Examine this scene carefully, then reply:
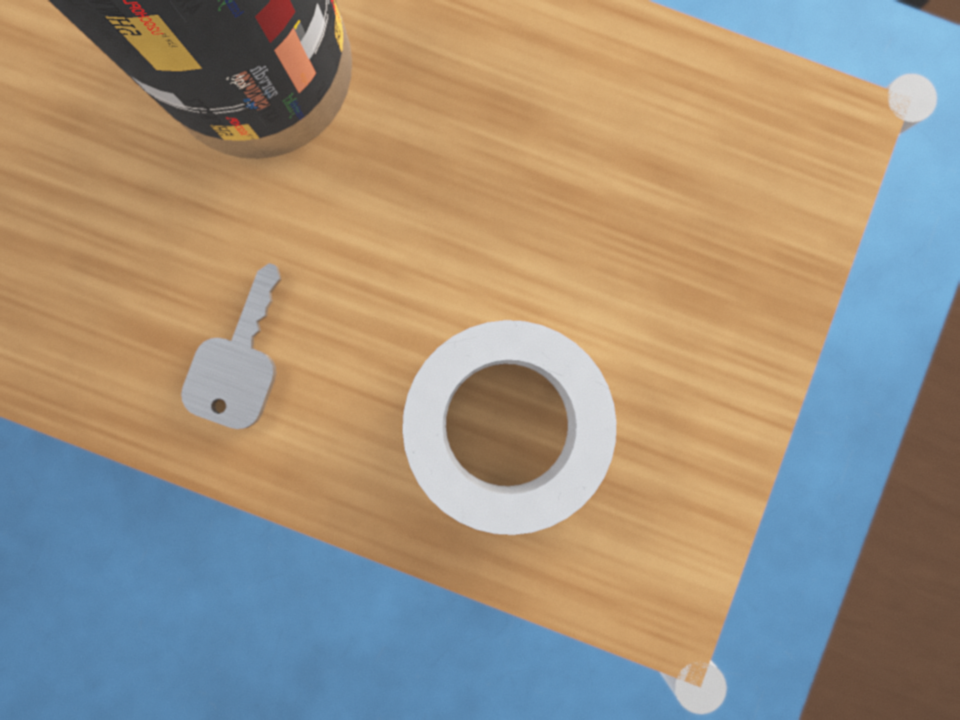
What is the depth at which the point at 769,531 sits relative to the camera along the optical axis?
533mm

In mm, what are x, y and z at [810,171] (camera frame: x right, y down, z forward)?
(88, -50, 214)

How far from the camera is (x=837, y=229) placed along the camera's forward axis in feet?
0.699

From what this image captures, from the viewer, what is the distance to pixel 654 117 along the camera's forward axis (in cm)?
21.5

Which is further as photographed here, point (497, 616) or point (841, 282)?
point (497, 616)

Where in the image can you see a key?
[235,365]

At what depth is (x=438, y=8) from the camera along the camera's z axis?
0.216 meters

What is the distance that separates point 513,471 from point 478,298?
0.046m

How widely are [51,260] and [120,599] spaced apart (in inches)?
15.28

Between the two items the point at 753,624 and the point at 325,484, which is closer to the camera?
the point at 325,484

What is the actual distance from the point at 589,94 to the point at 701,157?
1.35 inches

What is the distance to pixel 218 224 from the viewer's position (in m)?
0.213

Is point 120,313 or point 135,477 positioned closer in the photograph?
point 120,313

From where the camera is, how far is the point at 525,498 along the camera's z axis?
7.48 inches

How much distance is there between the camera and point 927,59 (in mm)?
551

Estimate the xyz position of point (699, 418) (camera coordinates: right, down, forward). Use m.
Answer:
(0.057, 0.015, 0.210)

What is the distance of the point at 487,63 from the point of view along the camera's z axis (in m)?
0.215

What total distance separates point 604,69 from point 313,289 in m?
0.097
